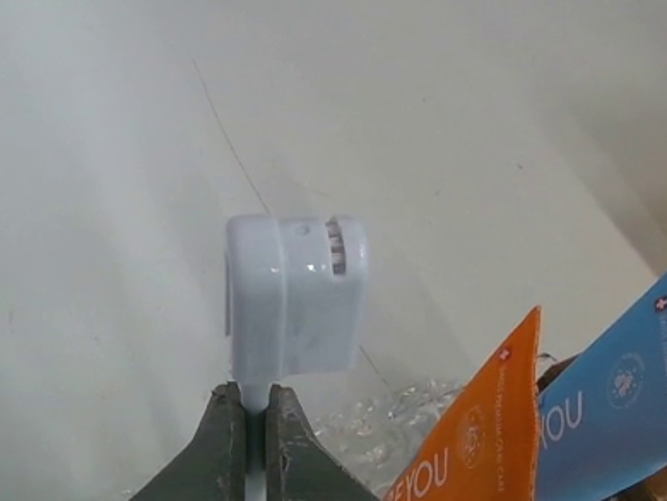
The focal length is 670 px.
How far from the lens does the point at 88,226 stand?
33.6 centimetres

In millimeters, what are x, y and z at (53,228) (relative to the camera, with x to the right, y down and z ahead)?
(-143, -12, 332)

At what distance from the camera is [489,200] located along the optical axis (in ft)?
1.302

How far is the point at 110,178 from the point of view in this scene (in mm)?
358

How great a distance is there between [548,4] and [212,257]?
34.0 cm

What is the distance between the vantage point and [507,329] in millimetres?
345

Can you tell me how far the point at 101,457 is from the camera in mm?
267

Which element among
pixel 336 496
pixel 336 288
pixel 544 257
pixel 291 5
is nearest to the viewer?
pixel 336 496

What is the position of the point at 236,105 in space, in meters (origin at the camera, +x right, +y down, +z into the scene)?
(-0.059, -0.087, 0.408)

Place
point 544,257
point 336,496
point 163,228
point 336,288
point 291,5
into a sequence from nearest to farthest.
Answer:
1. point 336,496
2. point 336,288
3. point 163,228
4. point 544,257
5. point 291,5

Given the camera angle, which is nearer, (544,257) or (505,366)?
(505,366)

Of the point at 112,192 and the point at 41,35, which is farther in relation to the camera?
the point at 41,35

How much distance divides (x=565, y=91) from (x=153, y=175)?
27.8cm

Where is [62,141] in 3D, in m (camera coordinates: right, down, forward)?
(-0.152, -0.061, 0.368)

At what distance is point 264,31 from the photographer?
0.454 meters

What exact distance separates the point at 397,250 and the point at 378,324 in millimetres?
48

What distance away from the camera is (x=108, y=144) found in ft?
1.221

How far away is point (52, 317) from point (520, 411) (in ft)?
0.779

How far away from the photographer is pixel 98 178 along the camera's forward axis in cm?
35.6

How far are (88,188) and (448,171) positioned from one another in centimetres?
20.5

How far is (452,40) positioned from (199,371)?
0.997 feet

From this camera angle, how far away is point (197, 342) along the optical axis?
30.8 cm

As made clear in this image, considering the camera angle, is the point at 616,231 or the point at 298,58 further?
the point at 298,58
